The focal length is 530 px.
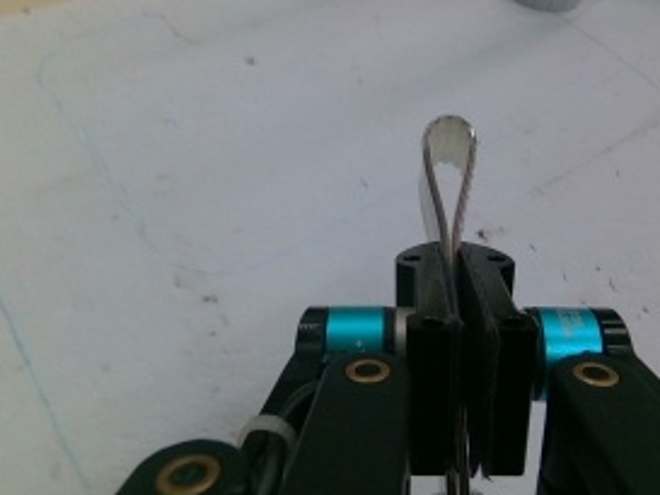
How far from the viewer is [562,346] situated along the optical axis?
7.7 centimetres

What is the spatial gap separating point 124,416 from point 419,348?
134 mm

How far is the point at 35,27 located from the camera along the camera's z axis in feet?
0.98

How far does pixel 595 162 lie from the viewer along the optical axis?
250mm

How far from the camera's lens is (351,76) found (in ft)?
0.93

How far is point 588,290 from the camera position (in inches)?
8.14

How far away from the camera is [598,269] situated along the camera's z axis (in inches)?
8.39

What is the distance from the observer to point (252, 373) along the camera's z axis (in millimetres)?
188

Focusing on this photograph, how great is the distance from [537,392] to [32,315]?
184 millimetres

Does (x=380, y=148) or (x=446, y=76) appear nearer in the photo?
(x=380, y=148)

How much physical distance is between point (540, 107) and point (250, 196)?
161mm

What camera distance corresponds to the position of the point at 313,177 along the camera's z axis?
241 millimetres

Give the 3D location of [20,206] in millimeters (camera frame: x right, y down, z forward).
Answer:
(-124, -16, 230)

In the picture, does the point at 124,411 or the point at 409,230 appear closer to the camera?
the point at 124,411

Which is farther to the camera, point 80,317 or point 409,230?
point 409,230

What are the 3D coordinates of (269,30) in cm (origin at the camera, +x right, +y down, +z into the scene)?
(-3.3, -12.2, 30.4)

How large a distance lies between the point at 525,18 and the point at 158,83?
22.2cm

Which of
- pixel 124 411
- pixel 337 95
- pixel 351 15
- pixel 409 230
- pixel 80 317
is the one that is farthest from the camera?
pixel 351 15

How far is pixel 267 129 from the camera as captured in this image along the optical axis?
0.846 feet

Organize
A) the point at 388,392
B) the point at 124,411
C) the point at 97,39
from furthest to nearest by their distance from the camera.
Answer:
the point at 97,39
the point at 124,411
the point at 388,392

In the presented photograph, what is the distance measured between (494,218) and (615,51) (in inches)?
6.59

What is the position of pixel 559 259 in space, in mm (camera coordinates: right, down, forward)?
(99, 5, 216)

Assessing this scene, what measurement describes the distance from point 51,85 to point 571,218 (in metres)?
0.26
